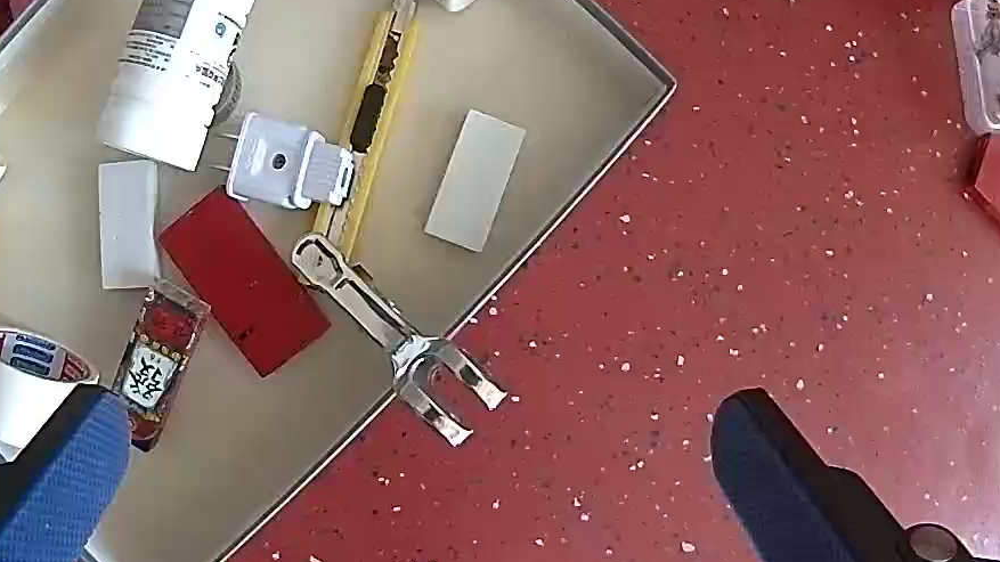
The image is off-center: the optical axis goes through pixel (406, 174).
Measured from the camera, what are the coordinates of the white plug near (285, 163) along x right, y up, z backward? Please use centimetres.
[-4.7, 0.9, -25.1]
